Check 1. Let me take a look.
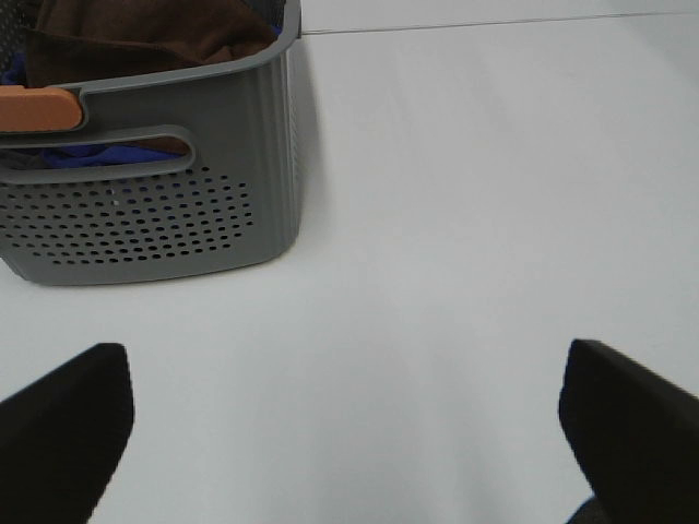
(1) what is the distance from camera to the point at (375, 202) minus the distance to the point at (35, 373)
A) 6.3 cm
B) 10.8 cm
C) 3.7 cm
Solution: B
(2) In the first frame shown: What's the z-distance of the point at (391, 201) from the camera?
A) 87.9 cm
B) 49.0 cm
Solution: B
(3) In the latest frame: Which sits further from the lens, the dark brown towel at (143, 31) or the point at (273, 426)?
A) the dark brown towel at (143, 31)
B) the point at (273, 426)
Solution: A
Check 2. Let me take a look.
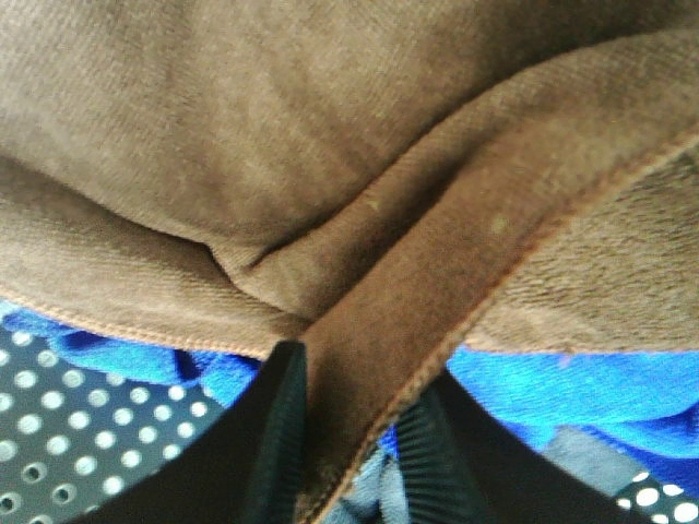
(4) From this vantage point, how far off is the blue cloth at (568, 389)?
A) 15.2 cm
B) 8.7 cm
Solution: A
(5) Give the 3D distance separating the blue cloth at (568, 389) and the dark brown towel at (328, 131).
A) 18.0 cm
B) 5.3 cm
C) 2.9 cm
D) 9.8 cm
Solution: D
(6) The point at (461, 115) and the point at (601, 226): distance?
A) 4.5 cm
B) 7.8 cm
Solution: A
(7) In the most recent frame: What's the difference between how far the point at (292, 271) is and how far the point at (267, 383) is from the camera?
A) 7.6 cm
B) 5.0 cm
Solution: B
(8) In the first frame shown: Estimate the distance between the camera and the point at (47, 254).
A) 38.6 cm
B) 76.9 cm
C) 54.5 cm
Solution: A
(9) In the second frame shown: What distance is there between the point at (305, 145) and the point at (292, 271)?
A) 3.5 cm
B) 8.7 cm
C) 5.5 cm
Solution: A
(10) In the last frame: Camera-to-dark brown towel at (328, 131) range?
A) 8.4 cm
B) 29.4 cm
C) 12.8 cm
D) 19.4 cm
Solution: C
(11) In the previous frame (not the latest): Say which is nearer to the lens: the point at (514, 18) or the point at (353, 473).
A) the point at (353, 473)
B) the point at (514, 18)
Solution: A
